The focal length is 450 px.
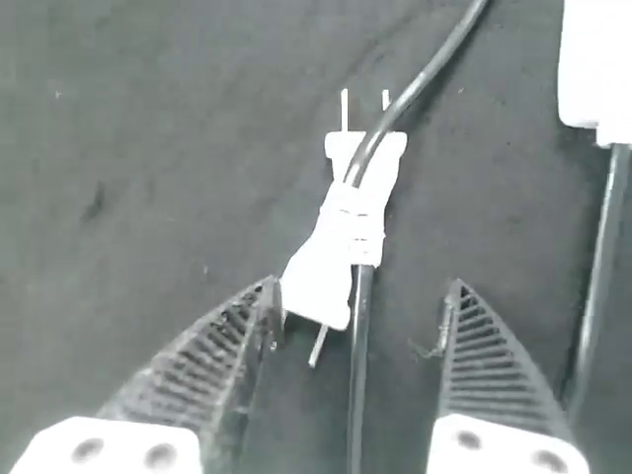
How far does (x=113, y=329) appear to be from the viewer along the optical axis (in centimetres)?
14.0

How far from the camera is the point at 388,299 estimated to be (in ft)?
0.445

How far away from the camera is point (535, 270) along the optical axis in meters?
0.134

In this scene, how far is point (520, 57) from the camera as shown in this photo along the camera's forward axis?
14.2 cm

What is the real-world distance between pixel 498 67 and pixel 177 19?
10.5 centimetres

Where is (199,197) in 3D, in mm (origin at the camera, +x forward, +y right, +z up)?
(143, -35, 10)

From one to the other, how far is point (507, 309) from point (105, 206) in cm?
12.8

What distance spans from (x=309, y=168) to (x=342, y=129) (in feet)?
0.053

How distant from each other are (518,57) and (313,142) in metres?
0.070

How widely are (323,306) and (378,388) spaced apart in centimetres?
3.1

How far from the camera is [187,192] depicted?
143 mm

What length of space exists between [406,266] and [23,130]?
0.133m

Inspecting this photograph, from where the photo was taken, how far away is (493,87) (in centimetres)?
14.1

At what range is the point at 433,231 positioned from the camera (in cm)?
13.7

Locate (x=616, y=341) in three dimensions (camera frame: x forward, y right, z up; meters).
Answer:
(0.131, 0.089, -0.032)

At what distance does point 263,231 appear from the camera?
0.140 meters

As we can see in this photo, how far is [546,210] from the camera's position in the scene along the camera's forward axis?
13.6cm

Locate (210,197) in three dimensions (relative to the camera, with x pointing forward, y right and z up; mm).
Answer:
(142, -32, 10)
